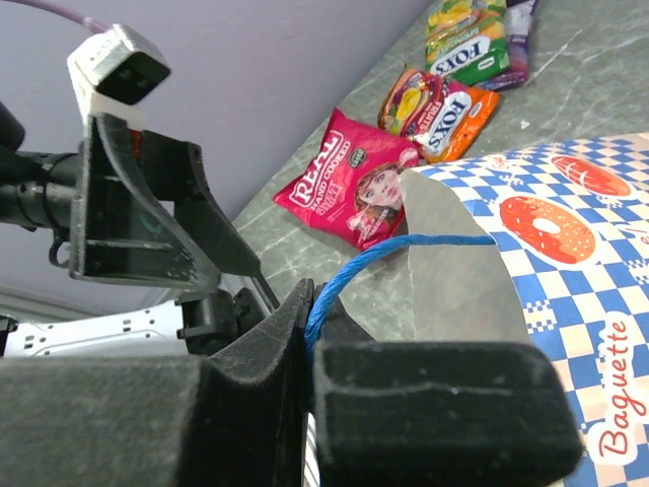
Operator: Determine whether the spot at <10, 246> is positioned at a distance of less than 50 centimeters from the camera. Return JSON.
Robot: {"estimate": false}
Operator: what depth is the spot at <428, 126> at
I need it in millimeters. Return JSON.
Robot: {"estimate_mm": 584}
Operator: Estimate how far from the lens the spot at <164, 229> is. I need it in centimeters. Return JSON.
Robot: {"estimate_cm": 23.6}
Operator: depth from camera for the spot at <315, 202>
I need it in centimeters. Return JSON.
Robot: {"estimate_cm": 64.5}
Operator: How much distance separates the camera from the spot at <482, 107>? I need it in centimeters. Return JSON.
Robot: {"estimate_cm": 56.0}
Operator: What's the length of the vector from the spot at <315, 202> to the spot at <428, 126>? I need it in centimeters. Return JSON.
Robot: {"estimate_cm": 20.8}
